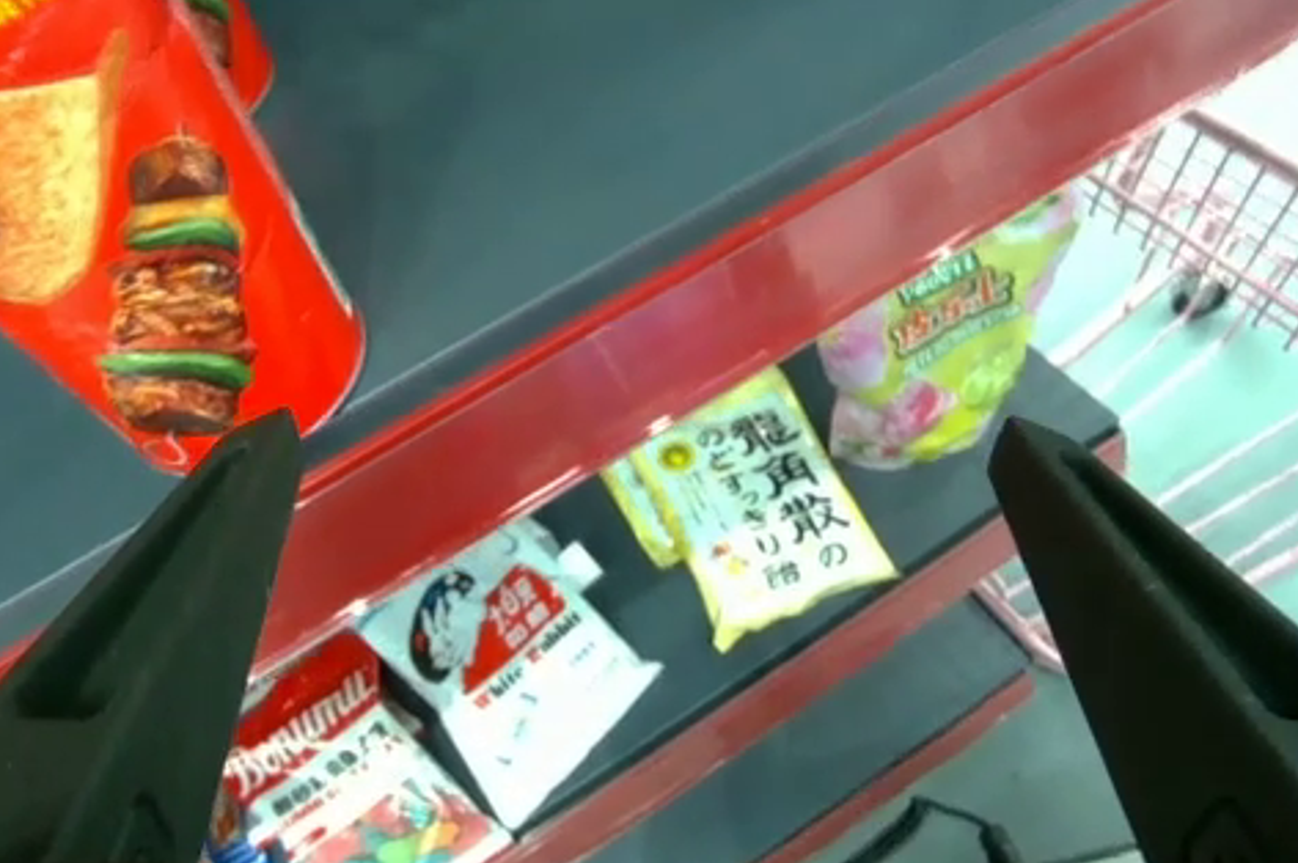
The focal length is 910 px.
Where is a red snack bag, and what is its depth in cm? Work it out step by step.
Location: (345, 795)
Opposite edges: (280, 842), (413, 745)
Size in pixels = sqrt((413 - 280)^2 + (842 - 745)^2) = 165 px
Physical size ≈ 9.7 cm
Depth = focal length * physical size / size in pixels = 910 * 9.7 / 165 = 53.5 cm
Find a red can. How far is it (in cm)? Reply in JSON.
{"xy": [9, 103], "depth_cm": 13.4}
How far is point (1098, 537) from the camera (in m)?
0.103
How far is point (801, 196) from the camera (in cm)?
23.3
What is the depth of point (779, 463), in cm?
62.4
